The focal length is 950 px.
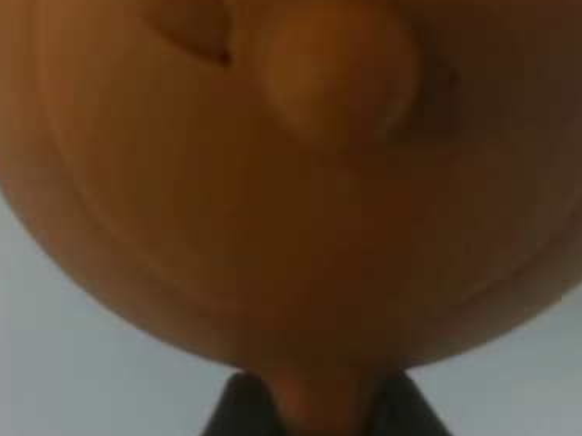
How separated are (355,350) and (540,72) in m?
0.035

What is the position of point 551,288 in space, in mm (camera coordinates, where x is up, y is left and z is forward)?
(-8, -29, 106)

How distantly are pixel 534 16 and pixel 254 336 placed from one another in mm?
44

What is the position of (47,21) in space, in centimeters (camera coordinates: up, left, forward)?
(1.9, 2.4, 9.3)

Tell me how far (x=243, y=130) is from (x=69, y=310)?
238 millimetres

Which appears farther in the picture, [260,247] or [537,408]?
[537,408]

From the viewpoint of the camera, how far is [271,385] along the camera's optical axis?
0.106m

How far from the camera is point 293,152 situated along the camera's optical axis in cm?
9.3

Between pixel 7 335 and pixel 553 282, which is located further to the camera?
pixel 7 335

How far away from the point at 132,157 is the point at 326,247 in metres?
0.022

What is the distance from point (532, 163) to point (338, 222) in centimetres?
2.1

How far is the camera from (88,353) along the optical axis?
31.9cm

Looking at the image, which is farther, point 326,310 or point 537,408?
point 537,408

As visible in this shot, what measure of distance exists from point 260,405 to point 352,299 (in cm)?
1.8

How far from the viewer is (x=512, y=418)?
1.093 ft

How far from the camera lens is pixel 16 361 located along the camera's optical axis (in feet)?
1.029

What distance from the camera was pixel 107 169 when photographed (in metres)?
0.096

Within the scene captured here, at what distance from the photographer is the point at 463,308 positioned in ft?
0.339

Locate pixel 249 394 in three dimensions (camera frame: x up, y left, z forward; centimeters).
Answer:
(-2.0, 0.5, 11.0)

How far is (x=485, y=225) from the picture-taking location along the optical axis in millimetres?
98

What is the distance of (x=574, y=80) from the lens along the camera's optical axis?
9.3cm
